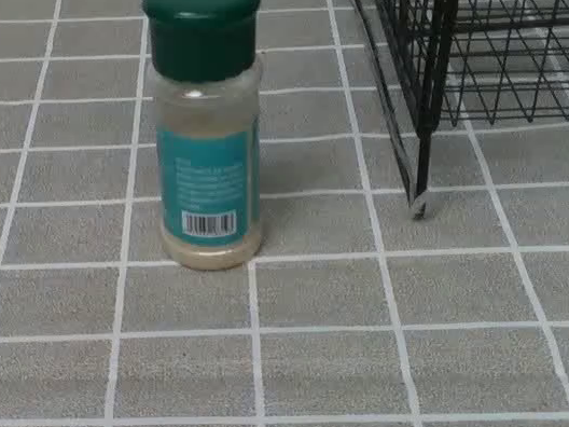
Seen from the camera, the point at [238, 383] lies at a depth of 14 inches.
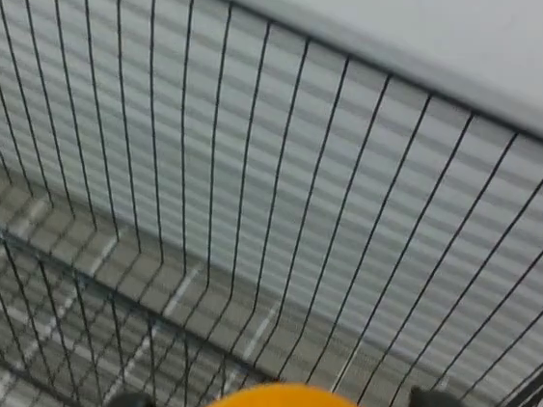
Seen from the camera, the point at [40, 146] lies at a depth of 19 inches.
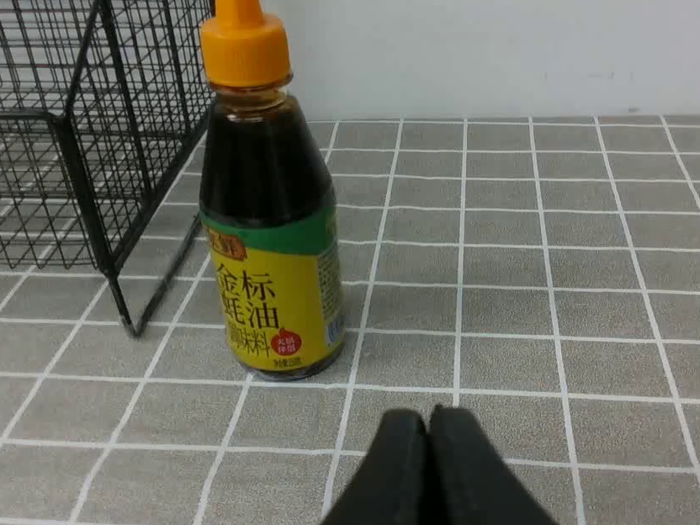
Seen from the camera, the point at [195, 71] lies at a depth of 22 inches.
